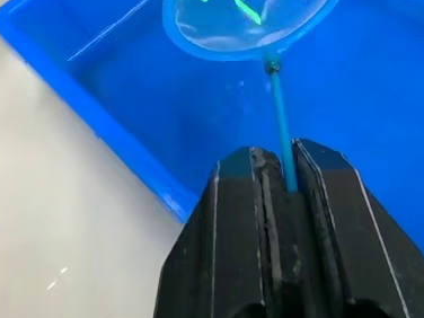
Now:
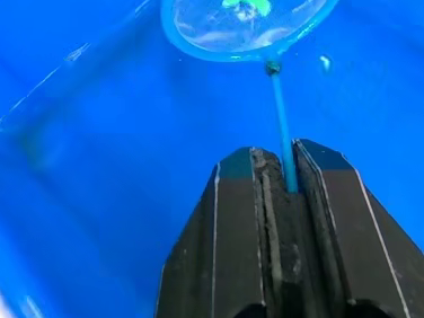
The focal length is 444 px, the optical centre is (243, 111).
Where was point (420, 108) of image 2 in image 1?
[385, 47]
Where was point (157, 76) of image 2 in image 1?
hidden
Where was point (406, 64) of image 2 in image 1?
[376, 17]
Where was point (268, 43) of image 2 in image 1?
moved
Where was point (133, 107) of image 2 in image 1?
[170, 56]
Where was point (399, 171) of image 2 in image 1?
[369, 90]
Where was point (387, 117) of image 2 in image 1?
[360, 54]
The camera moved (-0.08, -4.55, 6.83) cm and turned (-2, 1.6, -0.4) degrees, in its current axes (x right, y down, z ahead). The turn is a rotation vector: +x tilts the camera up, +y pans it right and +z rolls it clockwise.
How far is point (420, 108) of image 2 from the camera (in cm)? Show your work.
Match in image 1: (385, 47)
Lens distortion: small
Without the rotation = (385, 47) rotated by (2, -1.6, 0.4) degrees = (373, 33)
Shift in y = 33 - 108 = -75 px
Pixels from centre = 33 - 111 = -78 px
Depth = (focal length · move down - pixels from centre · move ahead) / shift = (444 · (-4.55) - (-78) · 6.83) / (-75) = (-2020.2 - (-532.74)) / (-75) = -1487.46 / (-75) = 19.8 cm
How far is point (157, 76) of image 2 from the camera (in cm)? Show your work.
Match in image 1: hidden, so can't triangulate
Depth ≈ 22.8 cm
